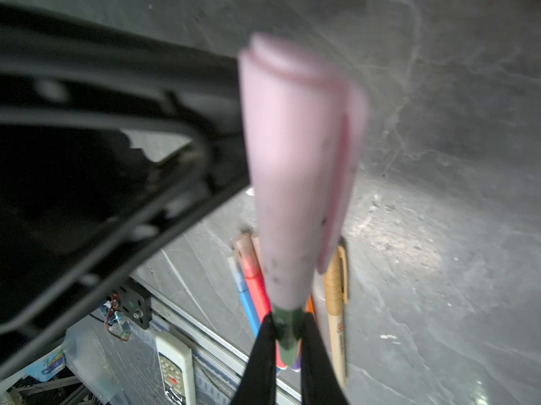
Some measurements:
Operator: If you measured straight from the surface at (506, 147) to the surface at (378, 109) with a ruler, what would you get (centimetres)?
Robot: 6.3 cm
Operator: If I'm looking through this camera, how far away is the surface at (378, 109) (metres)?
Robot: 0.124 m
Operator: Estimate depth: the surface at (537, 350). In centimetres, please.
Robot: 12.4 cm
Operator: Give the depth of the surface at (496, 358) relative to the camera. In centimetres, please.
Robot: 13.6 cm
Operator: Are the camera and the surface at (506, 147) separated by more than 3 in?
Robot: yes
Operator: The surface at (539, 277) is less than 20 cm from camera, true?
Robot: yes
